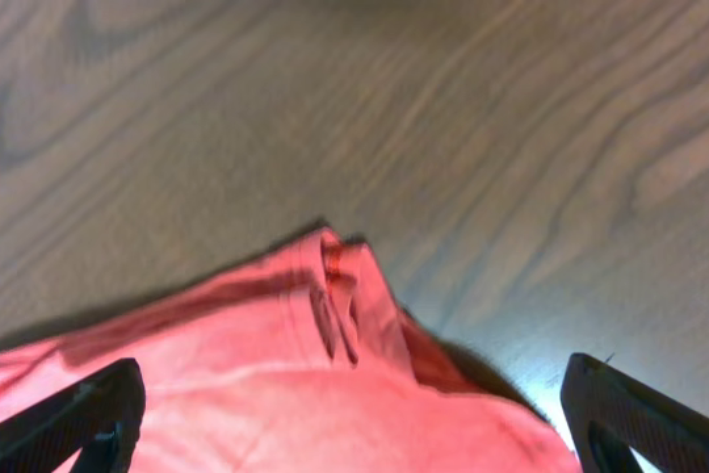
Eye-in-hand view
(1) How far are the fingers' ends from the red cloth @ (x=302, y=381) (inches)?
Solution: 6.9 inches
